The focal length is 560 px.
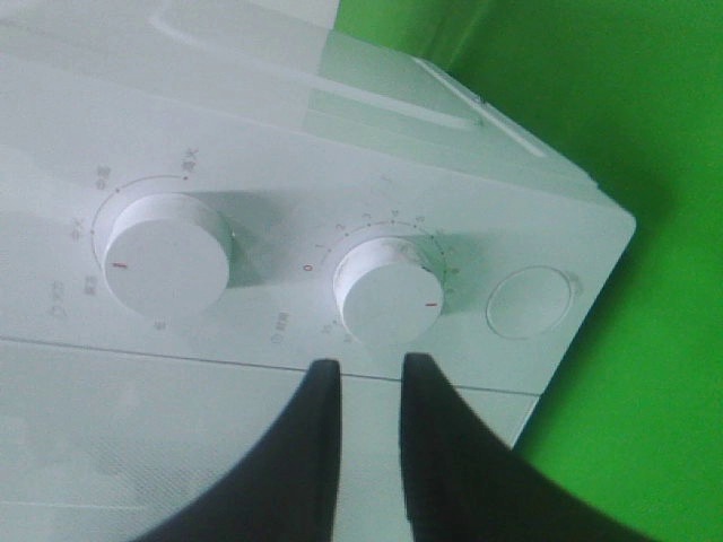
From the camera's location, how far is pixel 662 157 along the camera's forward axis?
0.23 meters

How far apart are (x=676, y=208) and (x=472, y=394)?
10.8 centimetres

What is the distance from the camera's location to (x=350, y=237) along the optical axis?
0.19m

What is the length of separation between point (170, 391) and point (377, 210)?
0.10 m

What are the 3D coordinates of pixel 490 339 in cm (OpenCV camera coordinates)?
(5.1, 3.5, 22.4)

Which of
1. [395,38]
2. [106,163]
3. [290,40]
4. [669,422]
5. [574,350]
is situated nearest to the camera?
[106,163]

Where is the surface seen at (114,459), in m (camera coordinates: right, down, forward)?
(-0.098, 0.082, 0.225)

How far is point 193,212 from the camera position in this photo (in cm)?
17.1

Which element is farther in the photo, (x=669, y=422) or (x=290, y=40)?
(x=290, y=40)

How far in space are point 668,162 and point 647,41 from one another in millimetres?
60

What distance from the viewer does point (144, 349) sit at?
0.666ft

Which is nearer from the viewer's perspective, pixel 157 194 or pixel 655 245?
pixel 157 194

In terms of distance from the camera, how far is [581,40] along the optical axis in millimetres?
289

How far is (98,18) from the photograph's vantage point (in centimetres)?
21.6

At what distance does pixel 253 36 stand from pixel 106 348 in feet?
0.56

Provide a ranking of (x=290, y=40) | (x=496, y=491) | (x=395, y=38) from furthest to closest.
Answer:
1. (x=395, y=38)
2. (x=290, y=40)
3. (x=496, y=491)

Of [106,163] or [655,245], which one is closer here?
[106,163]

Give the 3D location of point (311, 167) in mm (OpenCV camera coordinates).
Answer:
(-16, -26, 180)

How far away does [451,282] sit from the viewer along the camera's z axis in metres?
0.21

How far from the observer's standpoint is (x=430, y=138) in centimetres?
22.0

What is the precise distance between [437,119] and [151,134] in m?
0.13

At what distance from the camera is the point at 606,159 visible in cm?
25.6

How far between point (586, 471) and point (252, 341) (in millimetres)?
151
